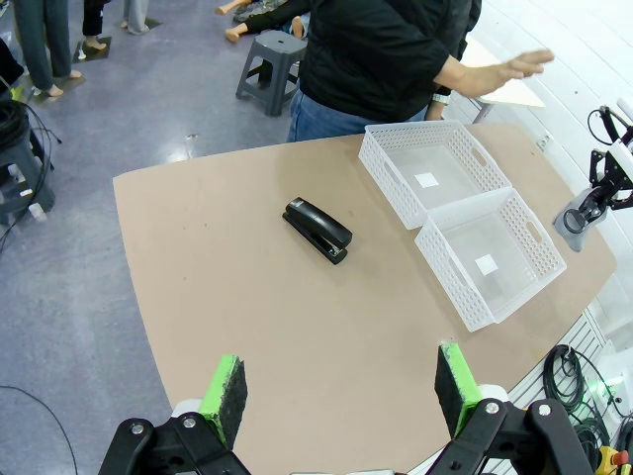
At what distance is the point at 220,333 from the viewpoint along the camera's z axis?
1.492 feet

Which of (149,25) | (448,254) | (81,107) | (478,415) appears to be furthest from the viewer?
(149,25)

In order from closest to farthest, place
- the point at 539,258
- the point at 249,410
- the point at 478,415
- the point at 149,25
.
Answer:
1. the point at 478,415
2. the point at 249,410
3. the point at 539,258
4. the point at 149,25

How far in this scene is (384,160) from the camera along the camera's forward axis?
2.064 ft

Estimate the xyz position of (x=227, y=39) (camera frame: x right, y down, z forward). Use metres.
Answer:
(-0.767, -1.743, 2.434)

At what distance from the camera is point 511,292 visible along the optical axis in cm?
63.7

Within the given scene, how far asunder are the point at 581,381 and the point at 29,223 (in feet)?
7.41

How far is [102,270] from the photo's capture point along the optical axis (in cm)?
133.5

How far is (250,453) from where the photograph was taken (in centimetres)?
38.8

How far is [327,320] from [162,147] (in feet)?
5.43

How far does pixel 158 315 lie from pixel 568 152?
2103 mm

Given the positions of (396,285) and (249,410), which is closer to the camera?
(249,410)

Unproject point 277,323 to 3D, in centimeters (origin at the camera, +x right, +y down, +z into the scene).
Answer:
(-6.4, 9.3, 48.6)

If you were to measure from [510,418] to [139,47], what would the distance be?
299.5 centimetres

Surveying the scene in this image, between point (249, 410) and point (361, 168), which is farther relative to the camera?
point (361, 168)

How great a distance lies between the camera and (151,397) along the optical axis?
1159 mm

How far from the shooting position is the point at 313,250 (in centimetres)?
56.1

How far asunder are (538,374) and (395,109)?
704 mm

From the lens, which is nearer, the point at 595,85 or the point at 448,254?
the point at 448,254

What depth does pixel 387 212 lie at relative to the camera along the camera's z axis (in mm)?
649

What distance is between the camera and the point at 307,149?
0.68m

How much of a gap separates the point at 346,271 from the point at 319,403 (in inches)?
8.23

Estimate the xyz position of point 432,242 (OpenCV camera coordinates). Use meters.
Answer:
(0.184, -0.022, 0.582)
